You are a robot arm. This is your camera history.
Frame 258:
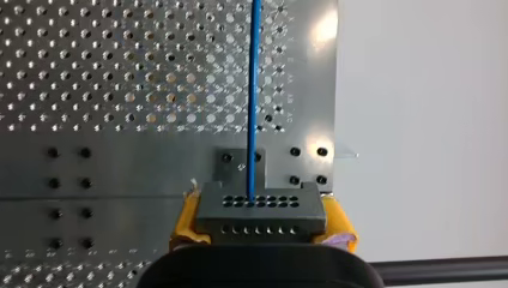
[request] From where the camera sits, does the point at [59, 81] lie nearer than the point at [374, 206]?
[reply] Yes.
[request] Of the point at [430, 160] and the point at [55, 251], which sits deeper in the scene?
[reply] The point at [430, 160].
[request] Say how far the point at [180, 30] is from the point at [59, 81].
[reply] 12.8 centimetres.
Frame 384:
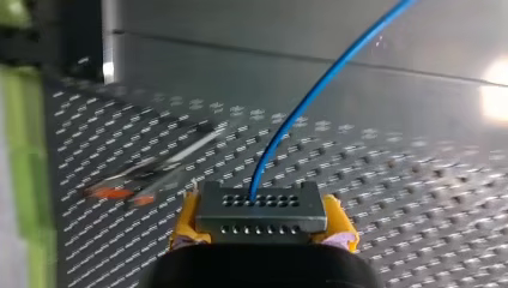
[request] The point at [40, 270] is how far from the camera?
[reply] 45.7 centimetres.
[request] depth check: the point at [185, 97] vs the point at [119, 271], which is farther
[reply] The point at [119, 271].
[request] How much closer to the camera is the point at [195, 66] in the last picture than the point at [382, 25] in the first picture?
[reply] 7.5 centimetres.
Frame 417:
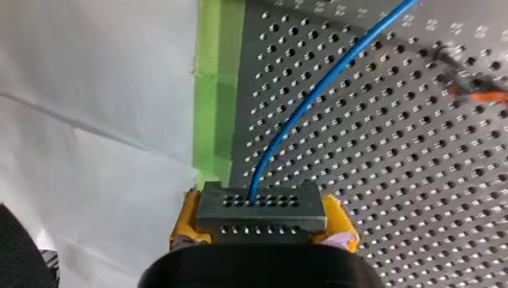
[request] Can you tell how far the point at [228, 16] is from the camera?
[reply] 37.0 centimetres.
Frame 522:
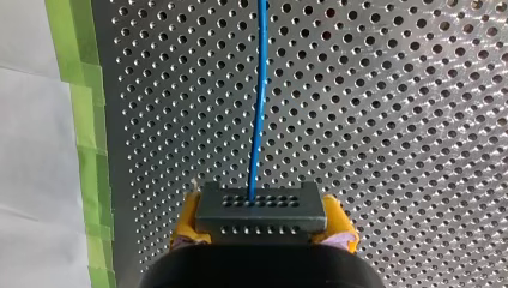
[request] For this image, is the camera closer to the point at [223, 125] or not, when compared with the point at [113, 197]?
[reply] Yes.
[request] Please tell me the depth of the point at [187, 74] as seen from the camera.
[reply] 38.0 centimetres.
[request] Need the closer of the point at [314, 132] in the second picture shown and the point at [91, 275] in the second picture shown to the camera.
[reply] The point at [314, 132] in the second picture shown.
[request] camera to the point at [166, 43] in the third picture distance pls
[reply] 40.4 centimetres.
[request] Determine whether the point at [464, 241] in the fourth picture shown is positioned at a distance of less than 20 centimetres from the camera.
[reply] No.
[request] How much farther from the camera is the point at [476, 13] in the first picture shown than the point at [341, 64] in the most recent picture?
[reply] 6.6 centimetres.
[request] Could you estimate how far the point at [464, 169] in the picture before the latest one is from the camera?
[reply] 35.2 centimetres.
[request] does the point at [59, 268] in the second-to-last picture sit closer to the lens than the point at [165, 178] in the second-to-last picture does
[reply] No.
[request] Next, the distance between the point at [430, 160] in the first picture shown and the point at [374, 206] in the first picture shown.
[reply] 8.7 centimetres.
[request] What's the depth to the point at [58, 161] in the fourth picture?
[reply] 47.3 centimetres.
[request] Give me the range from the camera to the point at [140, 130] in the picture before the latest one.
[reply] 46.1 centimetres.
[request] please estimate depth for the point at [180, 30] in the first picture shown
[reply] 36.1 centimetres.
